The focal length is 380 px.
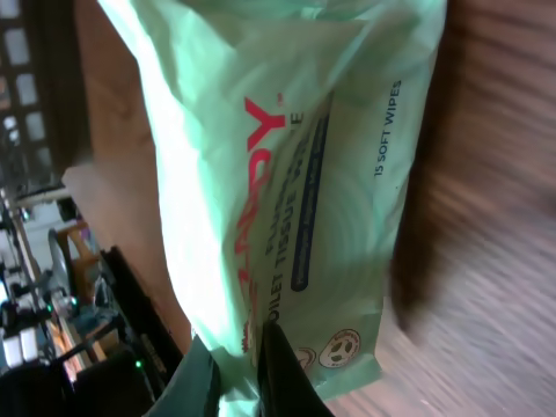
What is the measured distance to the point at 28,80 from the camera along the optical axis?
1.050 ft

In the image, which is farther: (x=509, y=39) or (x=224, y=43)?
(x=509, y=39)

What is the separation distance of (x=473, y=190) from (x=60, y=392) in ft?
1.062

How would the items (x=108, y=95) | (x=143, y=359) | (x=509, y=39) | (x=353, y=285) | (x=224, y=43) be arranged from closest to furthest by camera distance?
(x=224, y=43) → (x=509, y=39) → (x=353, y=285) → (x=108, y=95) → (x=143, y=359)

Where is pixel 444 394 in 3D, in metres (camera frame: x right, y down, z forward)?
(0.057, 0.065, 0.136)

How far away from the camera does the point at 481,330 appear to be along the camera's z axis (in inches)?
4.73

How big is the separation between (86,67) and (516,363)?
37.6cm

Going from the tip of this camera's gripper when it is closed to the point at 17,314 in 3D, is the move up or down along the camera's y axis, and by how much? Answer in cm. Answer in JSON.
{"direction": "down", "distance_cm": 41.4}

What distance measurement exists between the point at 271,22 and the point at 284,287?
64 mm

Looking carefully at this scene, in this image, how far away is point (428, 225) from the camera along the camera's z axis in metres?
0.124

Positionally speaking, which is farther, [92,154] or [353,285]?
[92,154]

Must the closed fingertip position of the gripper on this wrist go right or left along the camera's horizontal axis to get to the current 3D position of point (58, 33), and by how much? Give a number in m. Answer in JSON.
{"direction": "left", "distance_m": 0.188}

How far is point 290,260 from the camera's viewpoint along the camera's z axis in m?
0.099

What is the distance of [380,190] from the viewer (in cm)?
10.7

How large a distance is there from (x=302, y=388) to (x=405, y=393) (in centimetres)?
10.6

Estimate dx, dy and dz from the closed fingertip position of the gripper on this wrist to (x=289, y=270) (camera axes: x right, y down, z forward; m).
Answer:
(0.013, -0.018, 0.006)

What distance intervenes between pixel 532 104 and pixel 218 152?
0.253 feet

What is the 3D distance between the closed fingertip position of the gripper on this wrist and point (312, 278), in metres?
0.027

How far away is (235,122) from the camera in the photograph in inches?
2.75

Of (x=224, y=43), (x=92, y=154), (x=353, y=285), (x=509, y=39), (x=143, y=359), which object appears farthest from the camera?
(x=92, y=154)

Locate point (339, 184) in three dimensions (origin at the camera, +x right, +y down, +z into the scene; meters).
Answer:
(0.016, -0.006, 0.101)

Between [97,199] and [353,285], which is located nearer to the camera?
[353,285]

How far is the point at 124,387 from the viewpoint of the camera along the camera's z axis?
0.321 m

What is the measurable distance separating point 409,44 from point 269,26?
3.9 cm

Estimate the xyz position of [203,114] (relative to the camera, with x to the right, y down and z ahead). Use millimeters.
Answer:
(-14, -17, 68)

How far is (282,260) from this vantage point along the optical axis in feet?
0.315

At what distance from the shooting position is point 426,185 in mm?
120
